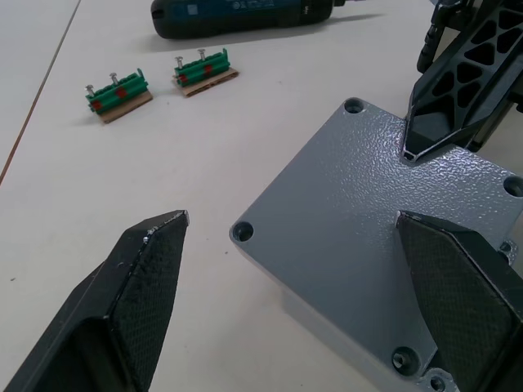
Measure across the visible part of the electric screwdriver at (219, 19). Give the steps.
Actual size ≈ 16.2 cm
Edges: (153, 19), (325, 19)
Size in the image = 325 - 153 = 172 px
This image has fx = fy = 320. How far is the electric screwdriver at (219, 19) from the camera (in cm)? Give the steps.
Distance from the camera = focal length * actual size / size in the image = 320 * 16.2 / 172 = 30.1 cm
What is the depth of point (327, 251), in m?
0.107
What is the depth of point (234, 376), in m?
0.143
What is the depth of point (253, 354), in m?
0.148
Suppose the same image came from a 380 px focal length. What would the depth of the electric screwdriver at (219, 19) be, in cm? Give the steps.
Distance from the camera = focal length * actual size / size in the image = 380 * 16.2 / 172 = 35.8 cm
